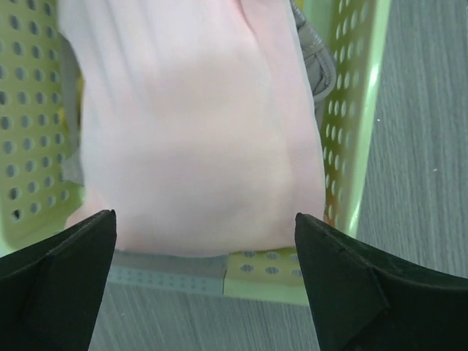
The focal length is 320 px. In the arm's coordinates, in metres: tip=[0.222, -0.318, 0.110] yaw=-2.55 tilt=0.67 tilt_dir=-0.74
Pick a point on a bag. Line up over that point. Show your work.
Bag: pixel (202, 164)
Going straight down, the gripper lands at: (217, 196)
Error right in the picture ≈ -0.009 m
Error up in the picture ≈ 0.019 m
Picture right, in the arm's axes = (cos(yaw), sin(yaw)) = (cos(-2.55), sin(-2.55)) = (-0.830, -0.558)
Picture up, in the arm's axes = (-sin(yaw), cos(yaw)) = (0.558, -0.830)
Move = error right · picture right + error up · picture up = -0.009 · (-0.830, -0.558) + 0.019 · (0.558, -0.830) = (0.018, -0.011) m
New position = tip + move = (0.222, -0.318) + (0.018, -0.011) = (0.240, -0.329) m
Length of the move = √(0.018² + (-0.011)²) = 0.021 m
Already lined up (within 0.02 m)? 0.021 ≥ 0.02, so no
